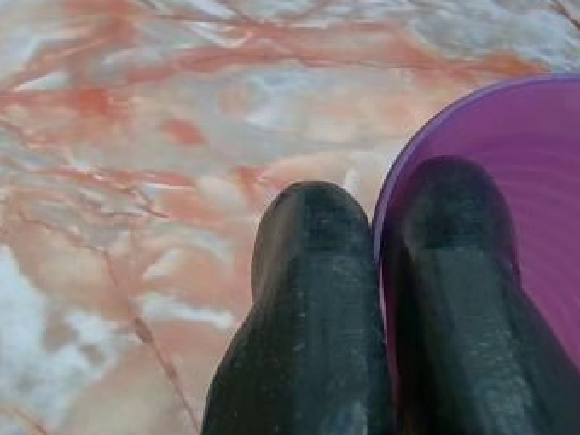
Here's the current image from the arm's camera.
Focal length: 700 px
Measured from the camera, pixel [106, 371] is 0.255 metres away.
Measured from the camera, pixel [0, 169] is 0.321 metres away.
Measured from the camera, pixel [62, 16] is 0.435 metres away.
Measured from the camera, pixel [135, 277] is 0.288 metres away.
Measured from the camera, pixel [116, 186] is 0.326 metres away.
